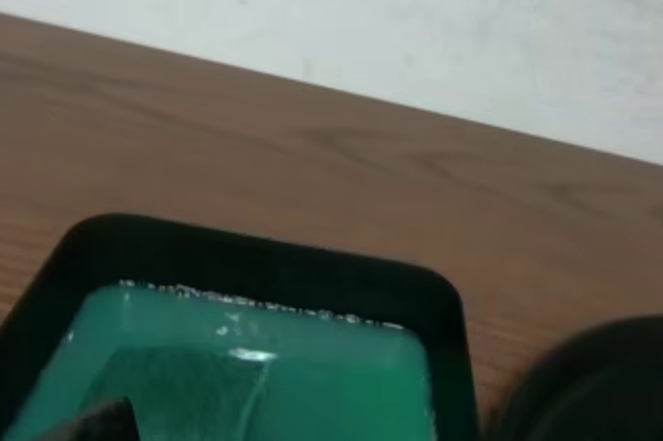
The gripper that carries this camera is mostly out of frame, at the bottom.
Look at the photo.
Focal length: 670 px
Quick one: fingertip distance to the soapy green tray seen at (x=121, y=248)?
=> 25.5 cm
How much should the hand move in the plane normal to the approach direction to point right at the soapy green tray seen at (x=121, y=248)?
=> left 13.3 cm, down 8.7 cm
